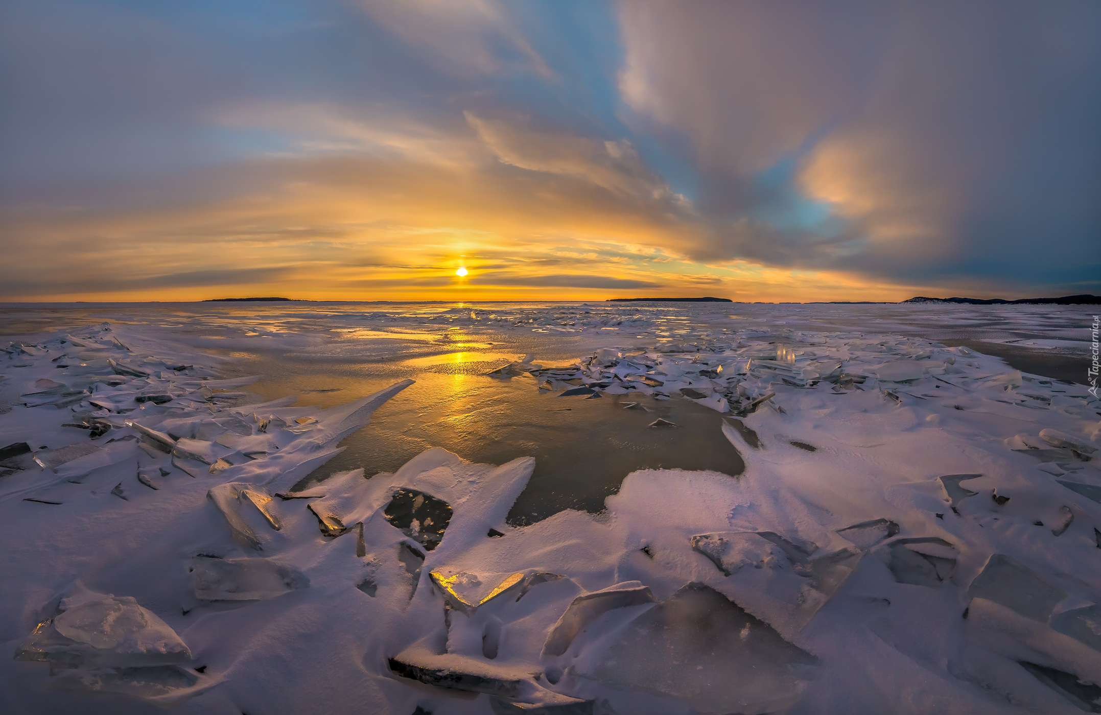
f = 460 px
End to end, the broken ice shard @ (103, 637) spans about 0.45 m.
